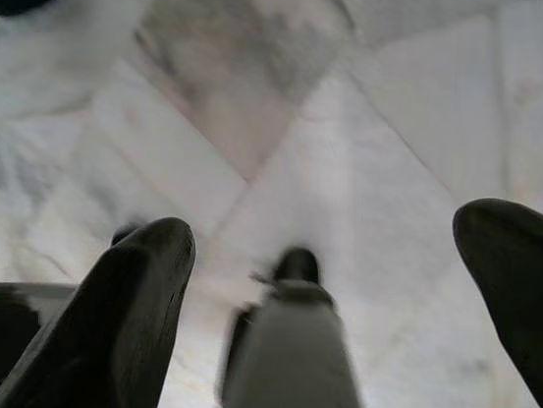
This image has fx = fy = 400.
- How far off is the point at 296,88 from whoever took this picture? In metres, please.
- approx. 0.633 m
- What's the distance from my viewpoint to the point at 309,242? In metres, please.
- approx. 0.640 m
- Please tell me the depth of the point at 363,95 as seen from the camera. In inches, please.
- approx. 24.5 in
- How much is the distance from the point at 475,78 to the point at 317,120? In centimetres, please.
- approx. 24.6 cm
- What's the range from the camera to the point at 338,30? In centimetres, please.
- approx. 62.4 cm
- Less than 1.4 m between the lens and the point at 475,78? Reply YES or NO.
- YES
